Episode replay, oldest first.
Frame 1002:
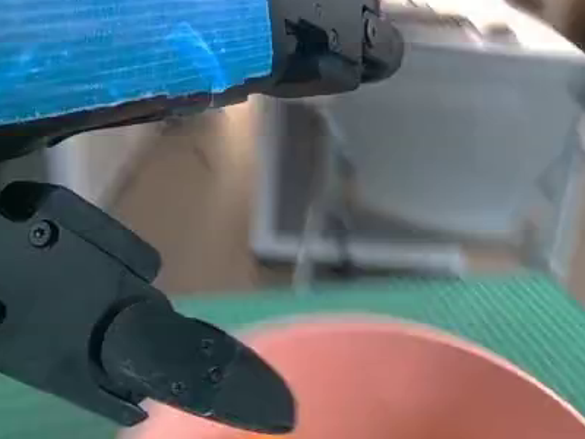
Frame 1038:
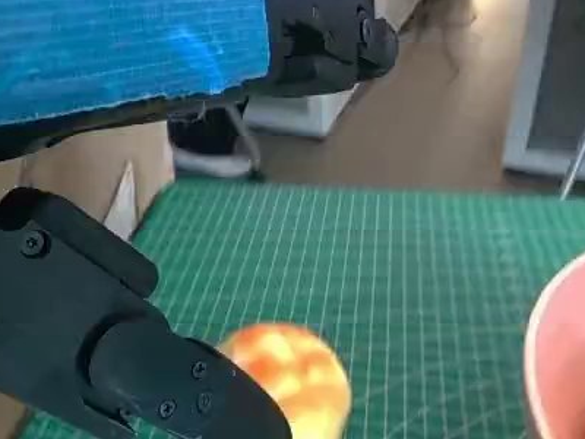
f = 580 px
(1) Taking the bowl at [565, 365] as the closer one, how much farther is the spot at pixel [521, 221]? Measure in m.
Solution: 0.18 m
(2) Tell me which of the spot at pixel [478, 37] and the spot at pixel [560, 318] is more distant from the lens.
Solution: the spot at pixel [478, 37]
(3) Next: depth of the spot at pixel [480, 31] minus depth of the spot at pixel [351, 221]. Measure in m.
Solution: 2.05 m
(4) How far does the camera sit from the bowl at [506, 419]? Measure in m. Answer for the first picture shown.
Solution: 0.27 m
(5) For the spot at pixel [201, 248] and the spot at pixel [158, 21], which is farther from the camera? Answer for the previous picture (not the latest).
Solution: the spot at pixel [201, 248]
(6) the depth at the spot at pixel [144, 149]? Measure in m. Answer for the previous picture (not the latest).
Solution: 2.38 m
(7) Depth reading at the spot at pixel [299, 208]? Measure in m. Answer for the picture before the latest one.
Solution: 1.52 m
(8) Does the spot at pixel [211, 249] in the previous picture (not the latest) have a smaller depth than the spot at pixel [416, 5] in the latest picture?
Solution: yes
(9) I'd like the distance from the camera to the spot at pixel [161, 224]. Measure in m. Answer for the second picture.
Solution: 0.43 m
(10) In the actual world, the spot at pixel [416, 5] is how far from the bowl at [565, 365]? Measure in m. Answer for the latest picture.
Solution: 2.69 m
